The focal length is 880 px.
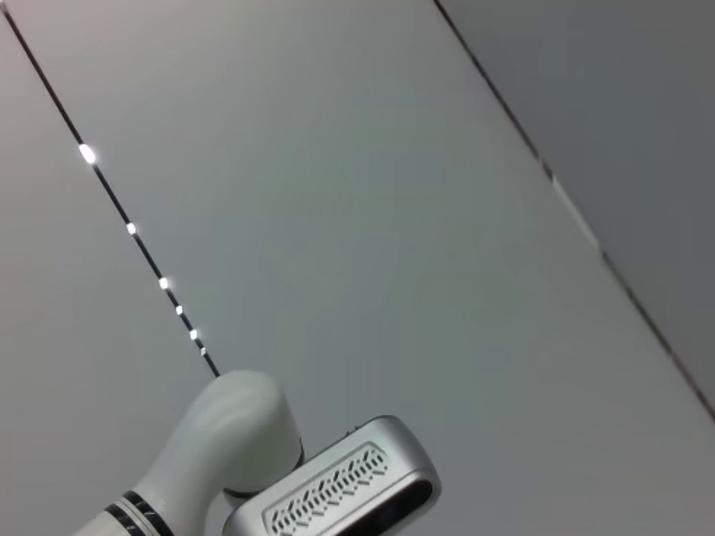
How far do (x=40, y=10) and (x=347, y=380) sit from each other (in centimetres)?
49.7

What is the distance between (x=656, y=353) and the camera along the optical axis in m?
0.900

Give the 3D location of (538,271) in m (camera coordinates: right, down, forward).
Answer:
(0.187, 0.004, 0.910)

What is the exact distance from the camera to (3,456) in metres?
0.825

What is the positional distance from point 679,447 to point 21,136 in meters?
0.728

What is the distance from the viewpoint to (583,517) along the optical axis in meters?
0.860

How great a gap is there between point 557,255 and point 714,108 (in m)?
0.279

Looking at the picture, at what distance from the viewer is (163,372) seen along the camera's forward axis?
2.809 ft

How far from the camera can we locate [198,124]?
3.005ft

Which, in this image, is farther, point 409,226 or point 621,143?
point 409,226

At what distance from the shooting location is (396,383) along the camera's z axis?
87.3cm

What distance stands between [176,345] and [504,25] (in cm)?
44.7

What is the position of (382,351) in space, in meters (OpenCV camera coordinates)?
(0.025, 0.084, 0.879)

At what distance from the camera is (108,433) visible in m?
0.839

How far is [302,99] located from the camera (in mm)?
931

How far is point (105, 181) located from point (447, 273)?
0.358m

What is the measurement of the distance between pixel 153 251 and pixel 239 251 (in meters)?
0.085

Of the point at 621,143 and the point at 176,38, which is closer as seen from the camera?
the point at 621,143

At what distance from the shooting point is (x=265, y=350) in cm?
87.0

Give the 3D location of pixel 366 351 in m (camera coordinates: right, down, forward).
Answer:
(0.009, 0.084, 0.877)
